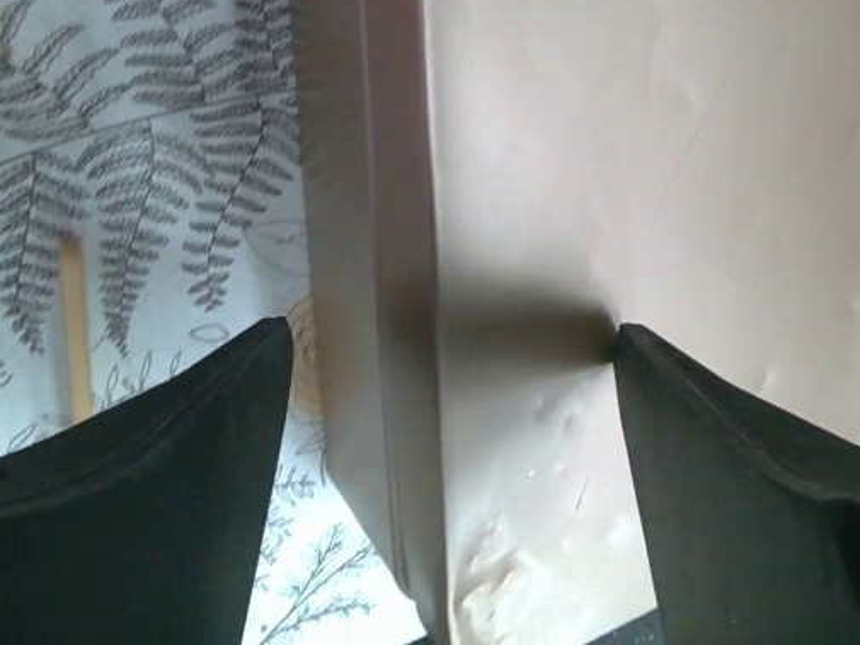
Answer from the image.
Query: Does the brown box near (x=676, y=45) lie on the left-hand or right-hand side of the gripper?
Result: right
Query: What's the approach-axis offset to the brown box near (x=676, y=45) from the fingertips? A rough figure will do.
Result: about 0.04 metres
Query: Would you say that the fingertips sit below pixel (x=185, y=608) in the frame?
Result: no
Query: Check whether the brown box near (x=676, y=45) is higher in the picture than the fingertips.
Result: yes
